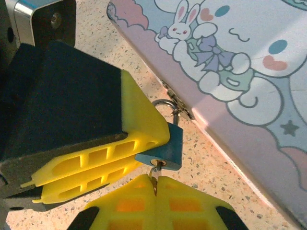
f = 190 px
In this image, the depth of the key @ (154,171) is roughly 9.6 cm.
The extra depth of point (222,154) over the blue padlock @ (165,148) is 4.6 cm.
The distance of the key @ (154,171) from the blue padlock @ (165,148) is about 1.3 cm.
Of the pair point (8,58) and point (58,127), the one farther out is point (8,58).
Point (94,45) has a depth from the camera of 23.6 cm.
